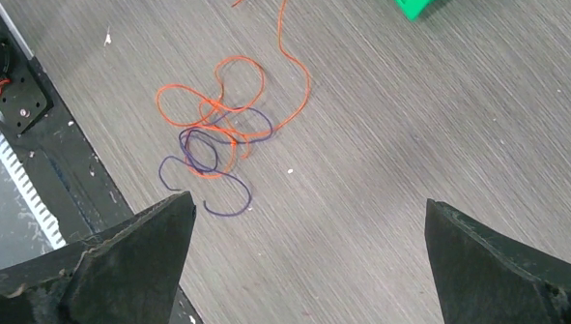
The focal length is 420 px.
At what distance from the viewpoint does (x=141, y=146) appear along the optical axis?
1.655ft

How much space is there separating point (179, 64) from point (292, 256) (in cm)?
24.9

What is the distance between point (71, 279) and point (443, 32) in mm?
384

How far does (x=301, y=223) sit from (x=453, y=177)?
0.524 feet

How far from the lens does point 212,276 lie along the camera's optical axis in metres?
0.479

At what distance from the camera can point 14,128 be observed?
0.559 metres

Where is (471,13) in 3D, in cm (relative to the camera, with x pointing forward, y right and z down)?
(37.3, 17.2, -13.8)

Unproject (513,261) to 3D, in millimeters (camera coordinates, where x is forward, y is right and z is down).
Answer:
(86, 49, 21)

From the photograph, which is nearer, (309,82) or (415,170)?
(415,170)

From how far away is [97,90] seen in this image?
523mm

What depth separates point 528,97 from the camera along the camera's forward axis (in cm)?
35.9

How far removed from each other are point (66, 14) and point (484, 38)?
48.9 centimetres

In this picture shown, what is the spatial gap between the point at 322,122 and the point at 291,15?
11.6 centimetres

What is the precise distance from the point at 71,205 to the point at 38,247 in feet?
0.259

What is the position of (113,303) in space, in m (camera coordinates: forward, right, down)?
(0.096, -0.038, 0.032)

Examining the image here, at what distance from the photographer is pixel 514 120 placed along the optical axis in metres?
0.364

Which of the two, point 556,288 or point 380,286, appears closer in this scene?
point 556,288

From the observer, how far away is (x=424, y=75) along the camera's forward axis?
1.279ft

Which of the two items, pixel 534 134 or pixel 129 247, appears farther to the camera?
pixel 534 134

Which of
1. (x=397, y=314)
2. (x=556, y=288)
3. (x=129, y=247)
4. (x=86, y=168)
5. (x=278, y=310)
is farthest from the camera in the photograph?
(x=86, y=168)

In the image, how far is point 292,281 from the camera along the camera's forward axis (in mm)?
446

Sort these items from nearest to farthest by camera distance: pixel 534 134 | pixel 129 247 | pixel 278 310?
pixel 129 247 < pixel 534 134 < pixel 278 310

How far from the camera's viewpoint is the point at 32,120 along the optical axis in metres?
0.547
